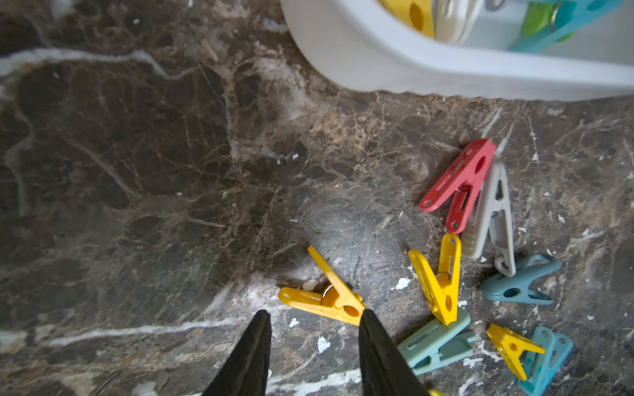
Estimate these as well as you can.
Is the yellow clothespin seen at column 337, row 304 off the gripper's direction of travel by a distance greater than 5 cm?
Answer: No.
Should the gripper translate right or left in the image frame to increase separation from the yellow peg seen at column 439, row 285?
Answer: Left.
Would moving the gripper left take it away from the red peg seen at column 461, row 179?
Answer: Yes.
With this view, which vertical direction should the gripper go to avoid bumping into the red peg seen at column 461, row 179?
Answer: Down.
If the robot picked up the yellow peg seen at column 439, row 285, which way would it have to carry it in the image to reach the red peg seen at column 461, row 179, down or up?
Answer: Up.
